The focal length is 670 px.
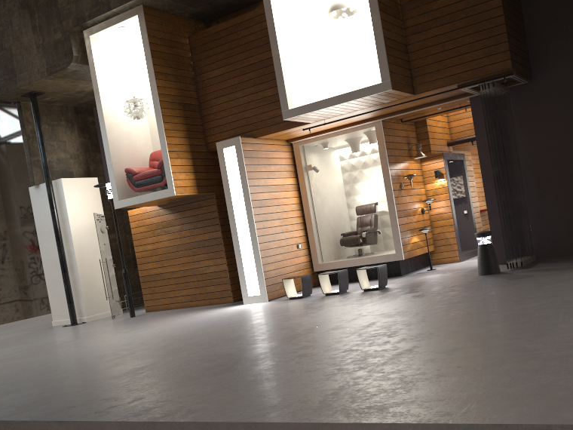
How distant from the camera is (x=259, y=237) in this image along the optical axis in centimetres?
1240

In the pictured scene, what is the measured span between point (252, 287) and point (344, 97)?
3975 mm

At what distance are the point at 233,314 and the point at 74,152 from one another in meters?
7.30

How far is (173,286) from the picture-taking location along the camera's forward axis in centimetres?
1416

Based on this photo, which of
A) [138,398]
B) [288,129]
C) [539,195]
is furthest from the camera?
[288,129]

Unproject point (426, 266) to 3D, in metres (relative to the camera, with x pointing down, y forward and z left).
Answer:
(1.09, 14.02, -2.96)

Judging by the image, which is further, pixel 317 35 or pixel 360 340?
pixel 317 35

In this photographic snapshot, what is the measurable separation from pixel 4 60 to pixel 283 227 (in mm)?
6863

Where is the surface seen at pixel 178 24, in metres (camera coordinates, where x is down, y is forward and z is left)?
(-3.69, 13.32, 2.10)

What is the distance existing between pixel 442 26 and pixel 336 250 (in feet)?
17.8

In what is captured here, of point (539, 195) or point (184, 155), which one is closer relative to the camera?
point (539, 195)

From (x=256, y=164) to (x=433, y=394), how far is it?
8988 mm

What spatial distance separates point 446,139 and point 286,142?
3.82 m

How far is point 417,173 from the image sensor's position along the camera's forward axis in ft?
45.6

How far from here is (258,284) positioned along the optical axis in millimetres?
12374

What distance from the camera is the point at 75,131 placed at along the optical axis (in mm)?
16340

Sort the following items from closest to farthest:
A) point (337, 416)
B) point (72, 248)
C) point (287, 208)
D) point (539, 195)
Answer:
point (337, 416) < point (539, 195) < point (287, 208) < point (72, 248)

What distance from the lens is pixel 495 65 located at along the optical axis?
33.8 ft

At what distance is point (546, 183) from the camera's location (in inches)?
446

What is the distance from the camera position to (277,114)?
12.5 meters

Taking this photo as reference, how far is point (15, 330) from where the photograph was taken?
16191 millimetres

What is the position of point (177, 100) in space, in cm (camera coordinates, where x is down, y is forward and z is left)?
(-216, 1292, 207)

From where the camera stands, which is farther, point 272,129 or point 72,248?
point 72,248
